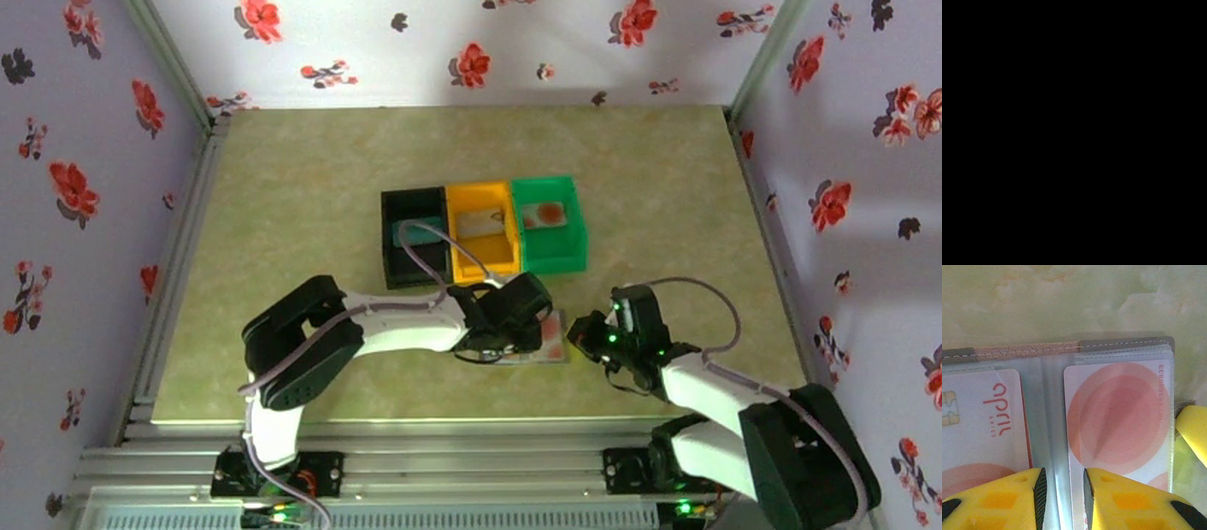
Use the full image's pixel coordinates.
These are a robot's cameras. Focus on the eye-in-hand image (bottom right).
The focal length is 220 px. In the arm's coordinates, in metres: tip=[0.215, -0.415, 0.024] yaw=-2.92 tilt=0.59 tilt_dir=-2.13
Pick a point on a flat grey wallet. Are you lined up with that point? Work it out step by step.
Flat grey wallet: pixel (1123, 344)
Where the gripper would land: (1062, 463)
Offset right in the picture ≈ 0.034 m
Offset up in the picture ≈ 0.055 m
Picture right, in the arm's axes = (cos(yaw), sin(yaw)) = (cos(-2.92), sin(-2.92)) = (-0.976, -0.220)
Picture up, in the arm's axes = (-sin(yaw), cos(yaw)) = (0.220, -0.976)
Move = offset right * picture right + offset up * picture up = 0.034 * (-0.976, -0.220) + 0.055 * (0.220, -0.976) = (-0.021, -0.061) m
Target = tip + move = (0.215, -0.415) + (-0.021, -0.061) = (0.194, -0.476) m
Length of the move = sqrt((-0.021)^2 + (-0.061)^2) = 0.065 m
Lined up (within 0.02 m)? 0.065 >= 0.02, so no
